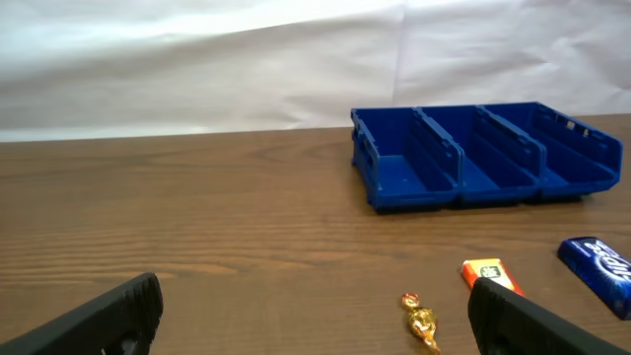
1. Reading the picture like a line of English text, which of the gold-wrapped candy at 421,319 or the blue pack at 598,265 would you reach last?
the blue pack
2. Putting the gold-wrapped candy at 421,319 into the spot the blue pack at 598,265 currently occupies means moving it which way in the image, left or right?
right
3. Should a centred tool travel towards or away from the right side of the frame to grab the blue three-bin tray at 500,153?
towards
